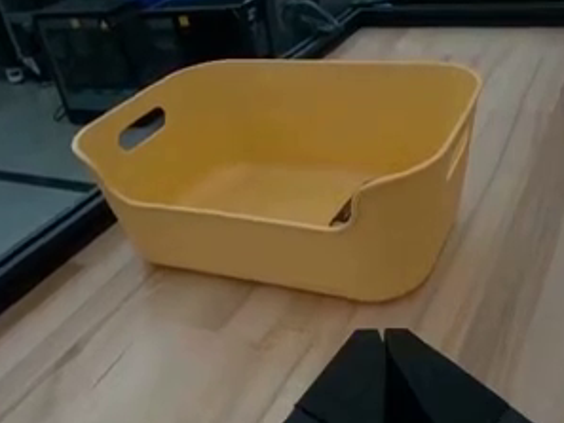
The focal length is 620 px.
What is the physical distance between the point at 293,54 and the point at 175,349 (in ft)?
1.341

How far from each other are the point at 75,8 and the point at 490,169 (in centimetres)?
261.9

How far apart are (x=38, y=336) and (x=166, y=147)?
0.138 meters

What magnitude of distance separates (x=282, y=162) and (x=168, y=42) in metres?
2.254

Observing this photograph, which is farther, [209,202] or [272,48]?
[272,48]

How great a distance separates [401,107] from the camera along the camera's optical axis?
371mm

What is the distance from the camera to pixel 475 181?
392 mm

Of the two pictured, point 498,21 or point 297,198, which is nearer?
point 297,198

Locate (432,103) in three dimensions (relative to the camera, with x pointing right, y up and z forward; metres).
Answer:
(0.088, 0.063, 0.360)

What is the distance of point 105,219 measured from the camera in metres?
0.412

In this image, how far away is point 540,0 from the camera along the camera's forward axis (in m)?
0.667

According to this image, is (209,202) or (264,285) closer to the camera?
(264,285)

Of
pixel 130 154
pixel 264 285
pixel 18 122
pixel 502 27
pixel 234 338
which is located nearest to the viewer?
pixel 234 338

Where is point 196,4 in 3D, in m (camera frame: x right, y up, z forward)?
(-0.325, 0.795, 2.447)

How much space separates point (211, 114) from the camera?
0.418 metres

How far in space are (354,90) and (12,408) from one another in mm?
254

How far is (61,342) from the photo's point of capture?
1.041 feet

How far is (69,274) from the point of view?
0.372 meters

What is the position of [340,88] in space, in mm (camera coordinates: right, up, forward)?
(37, 76, 384)

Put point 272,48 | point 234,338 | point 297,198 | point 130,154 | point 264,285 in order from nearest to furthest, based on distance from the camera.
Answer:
1. point 234,338
2. point 264,285
3. point 130,154
4. point 297,198
5. point 272,48

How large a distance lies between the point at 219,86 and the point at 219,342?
0.186 metres

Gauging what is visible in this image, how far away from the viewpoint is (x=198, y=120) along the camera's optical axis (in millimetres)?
414

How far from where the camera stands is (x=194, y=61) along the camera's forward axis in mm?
2532
